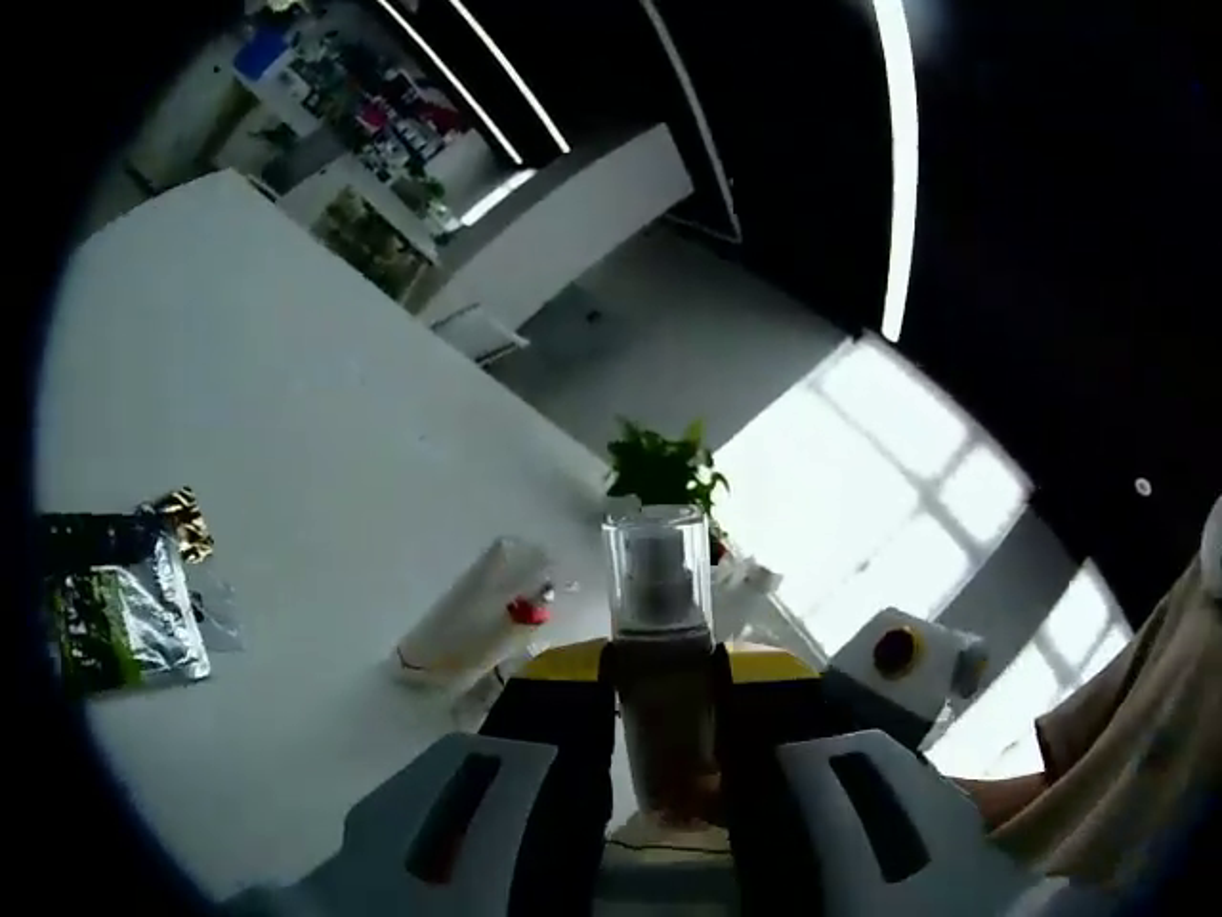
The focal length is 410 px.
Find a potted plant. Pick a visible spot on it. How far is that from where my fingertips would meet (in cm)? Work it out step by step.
Where the fingertips would meet: at (642, 625), depth ≈ 12.4 cm
Potted plant: at (655, 469), depth ≈ 108.2 cm
Forward = object depth - fingertip depth = 108.2 - 12.4 = 95.8 cm
Right of the fingertips ≈ 1.6 cm
Down from the fingertips ≈ -5.1 cm
Straight-line distance = √(forward² + right² + down²) = √(95.8² + 1.6² + (-5.1)²) = 95.9 cm
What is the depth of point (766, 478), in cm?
244.3
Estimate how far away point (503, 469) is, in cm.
79.1
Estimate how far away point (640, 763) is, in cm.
9.4
